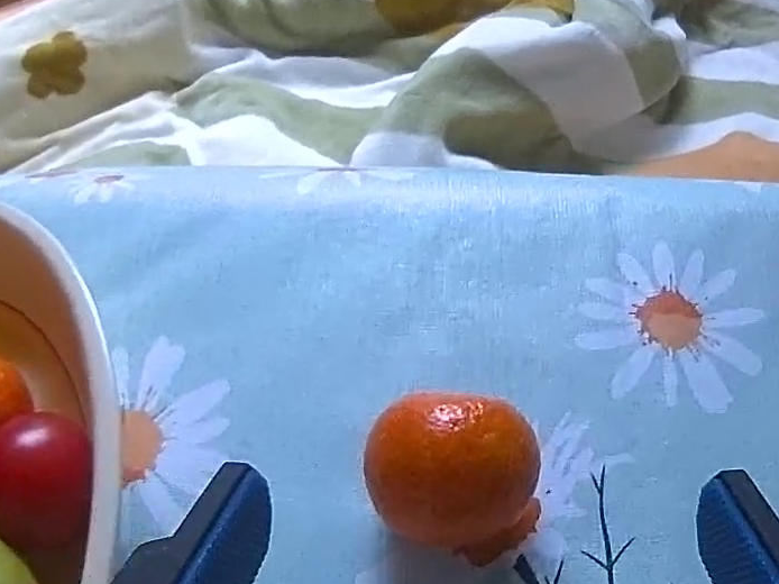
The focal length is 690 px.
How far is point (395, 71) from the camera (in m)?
0.541
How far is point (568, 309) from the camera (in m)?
0.193
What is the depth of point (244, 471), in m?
0.109
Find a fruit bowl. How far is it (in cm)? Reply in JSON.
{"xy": [1, 289], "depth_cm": 17.3}
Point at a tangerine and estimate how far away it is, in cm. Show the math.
Location: (450, 466)
Opposite edges: (364, 470), (536, 482)
Size in pixels = sqrt((536 - 364)**2 + (482 - 470)**2) = 172 px
Physical size ~ 3.6 cm
Distance = focal length * physical size / size in pixels = 690 * 3.6 / 172 = 14.4 cm
